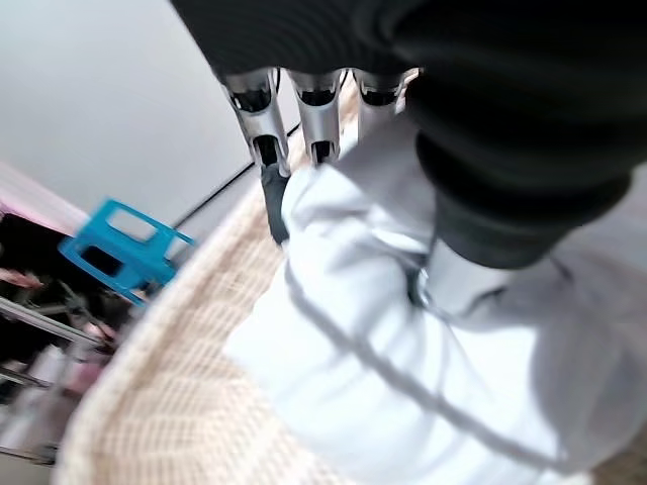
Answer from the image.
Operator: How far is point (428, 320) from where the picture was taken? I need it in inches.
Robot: 4.1 inches.
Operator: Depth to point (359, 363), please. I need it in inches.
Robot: 4.0 inches.
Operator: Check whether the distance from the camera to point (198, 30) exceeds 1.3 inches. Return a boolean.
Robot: True
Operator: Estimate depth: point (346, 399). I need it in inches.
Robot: 4.0 inches.
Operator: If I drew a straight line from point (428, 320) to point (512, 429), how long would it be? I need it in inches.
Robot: 1.7 inches.
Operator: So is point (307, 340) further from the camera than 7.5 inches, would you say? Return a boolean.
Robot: False
